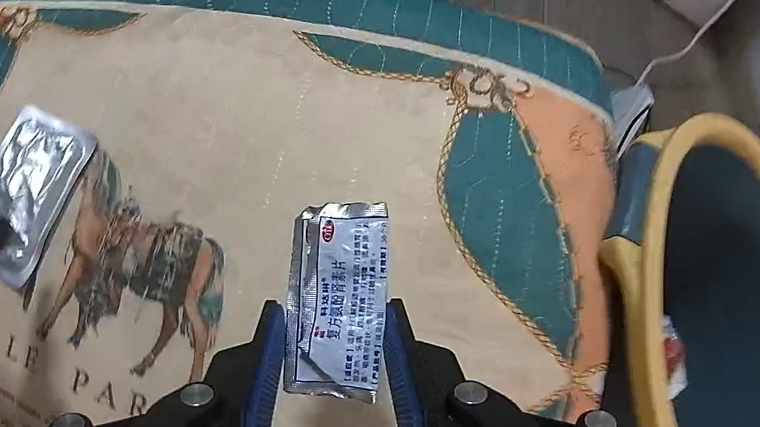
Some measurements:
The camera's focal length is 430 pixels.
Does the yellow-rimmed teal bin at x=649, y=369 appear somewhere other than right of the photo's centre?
no

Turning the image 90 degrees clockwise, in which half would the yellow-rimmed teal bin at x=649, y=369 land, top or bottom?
bottom

